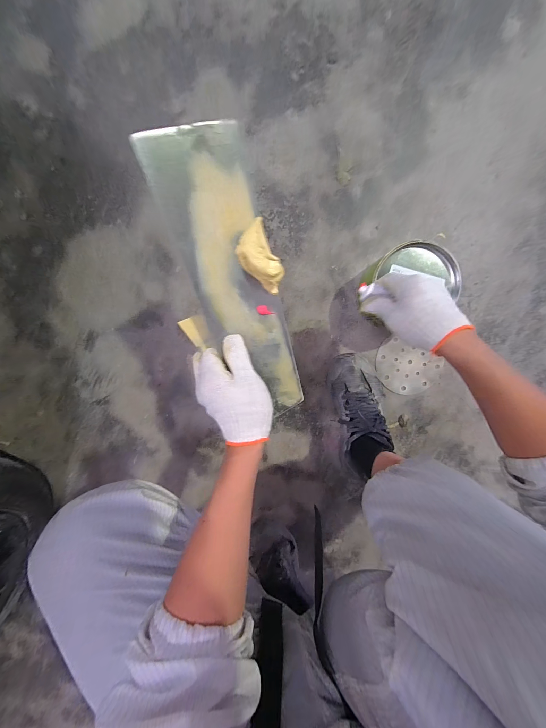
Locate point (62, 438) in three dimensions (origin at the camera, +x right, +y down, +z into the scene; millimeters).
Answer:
(-506, 180, 612)

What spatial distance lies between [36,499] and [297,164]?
2.884 feet

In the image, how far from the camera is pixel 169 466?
60.6cm

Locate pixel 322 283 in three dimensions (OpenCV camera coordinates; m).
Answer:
(0.106, -0.172, 0.546)

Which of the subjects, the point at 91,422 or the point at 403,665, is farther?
the point at 91,422

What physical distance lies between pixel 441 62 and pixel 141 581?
3.209ft

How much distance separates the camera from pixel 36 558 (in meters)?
0.31

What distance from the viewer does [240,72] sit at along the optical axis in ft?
1.60

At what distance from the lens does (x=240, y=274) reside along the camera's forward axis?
11.45 inches

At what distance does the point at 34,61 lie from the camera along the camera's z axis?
1.600ft

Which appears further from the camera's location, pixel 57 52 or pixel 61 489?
pixel 61 489

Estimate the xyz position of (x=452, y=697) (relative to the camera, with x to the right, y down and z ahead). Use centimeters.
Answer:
(9.5, 17.6, 13.4)

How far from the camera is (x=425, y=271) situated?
462mm

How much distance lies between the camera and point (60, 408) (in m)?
0.60

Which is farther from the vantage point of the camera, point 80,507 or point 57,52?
point 57,52

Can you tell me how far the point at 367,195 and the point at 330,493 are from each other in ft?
2.17

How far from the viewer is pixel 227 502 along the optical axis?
10.99 inches

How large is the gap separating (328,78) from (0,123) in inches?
25.82

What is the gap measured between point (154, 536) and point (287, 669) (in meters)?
0.23

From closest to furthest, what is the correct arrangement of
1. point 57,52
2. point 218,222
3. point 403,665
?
1. point 403,665
2. point 218,222
3. point 57,52

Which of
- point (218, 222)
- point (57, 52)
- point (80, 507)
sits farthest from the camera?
point (57, 52)

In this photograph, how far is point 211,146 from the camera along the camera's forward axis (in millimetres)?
239

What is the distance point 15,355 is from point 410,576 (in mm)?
827
